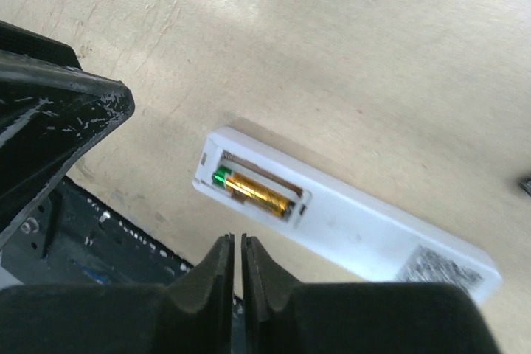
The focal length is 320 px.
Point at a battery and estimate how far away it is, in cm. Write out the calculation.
Position in the image: (246, 188)
Opposite edges: (214, 174), (290, 210)
Span in pixels = √((290 - 214)² + (210 - 174)²) = 84 px
Actual span ≈ 4.4 cm
Depth = focal length × actual span / span in pixels = 320 × 4.4 / 84 = 16.8 cm
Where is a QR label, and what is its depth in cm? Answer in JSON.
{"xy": [428, 268], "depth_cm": 14.4}
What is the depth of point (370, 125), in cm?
15.4
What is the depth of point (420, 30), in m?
0.14
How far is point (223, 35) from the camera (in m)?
0.17
